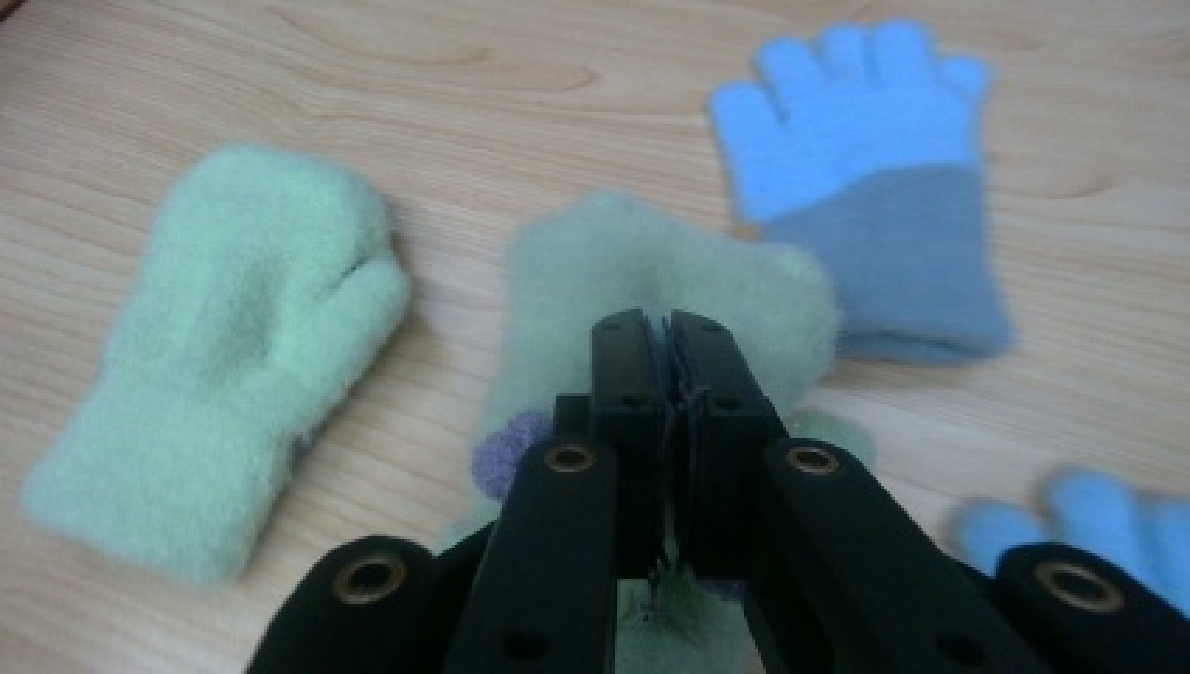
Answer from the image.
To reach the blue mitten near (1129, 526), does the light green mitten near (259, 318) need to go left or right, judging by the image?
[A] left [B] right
[B]
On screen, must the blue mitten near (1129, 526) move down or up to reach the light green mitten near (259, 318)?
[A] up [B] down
[A]
